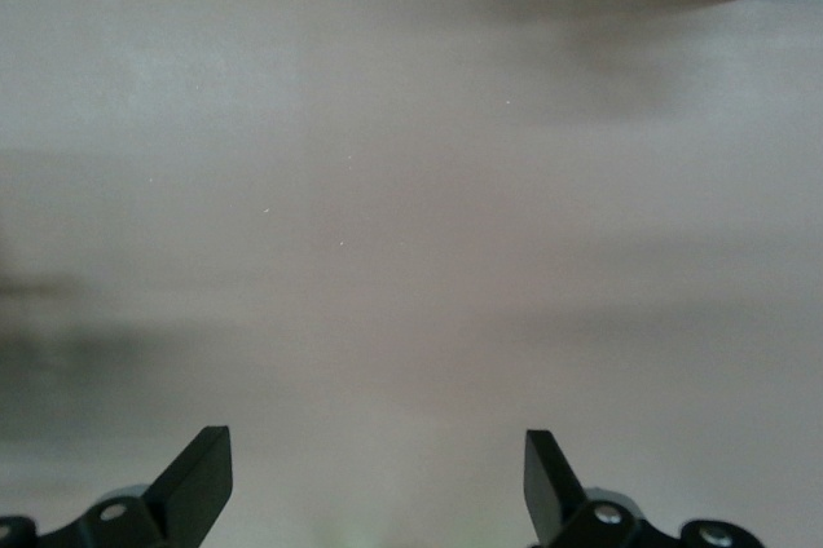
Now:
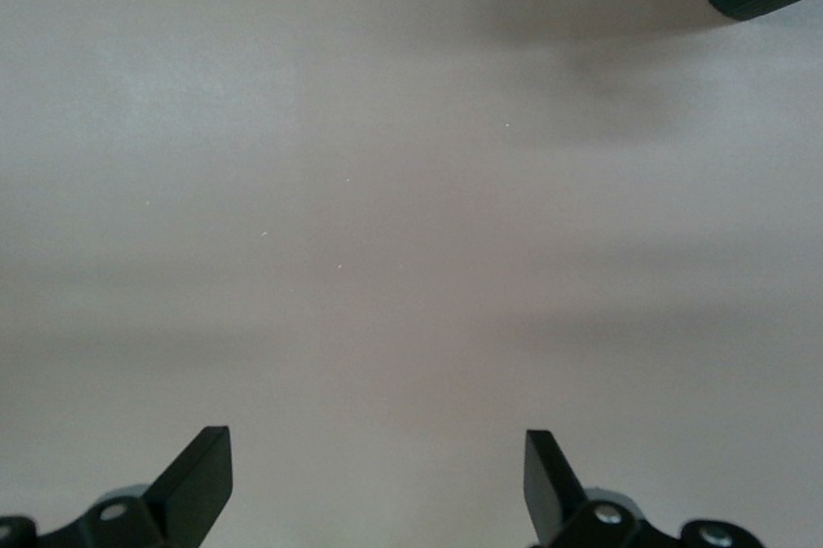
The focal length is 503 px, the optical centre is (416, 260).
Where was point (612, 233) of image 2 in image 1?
[611, 210]
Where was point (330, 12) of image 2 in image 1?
out of view
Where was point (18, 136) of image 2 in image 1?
[21, 112]
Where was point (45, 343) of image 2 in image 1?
[51, 319]
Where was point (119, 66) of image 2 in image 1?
[121, 42]
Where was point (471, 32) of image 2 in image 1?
[473, 9]
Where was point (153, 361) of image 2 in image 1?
[157, 337]
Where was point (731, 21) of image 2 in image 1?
out of view
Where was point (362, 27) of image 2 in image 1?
[364, 3]
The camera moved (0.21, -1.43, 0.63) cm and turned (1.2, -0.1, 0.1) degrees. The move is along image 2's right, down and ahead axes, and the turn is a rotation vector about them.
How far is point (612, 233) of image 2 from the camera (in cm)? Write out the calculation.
In image 1: (611, 210)
Lens distortion: small
With the camera's turn undone = (611, 210) rotated by (-1.2, 0.1, -0.1) degrees = (612, 220)
Parallax in y = 220 - 233 = -13 px
Pixels from centre = 220 - 260 = -40 px
Depth = (focal length · move down - pixels from centre · move ahead) / parallax = (503 · (-1.43) - (-40) · 0.63) / (-13) = (-719.29 - (-25.2)) / (-13) = -694.09 / (-13) = 53.4 cm
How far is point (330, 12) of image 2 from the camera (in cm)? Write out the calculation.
In image 1: out of view, so can't triangulate
Depth ≈ 49.6 cm
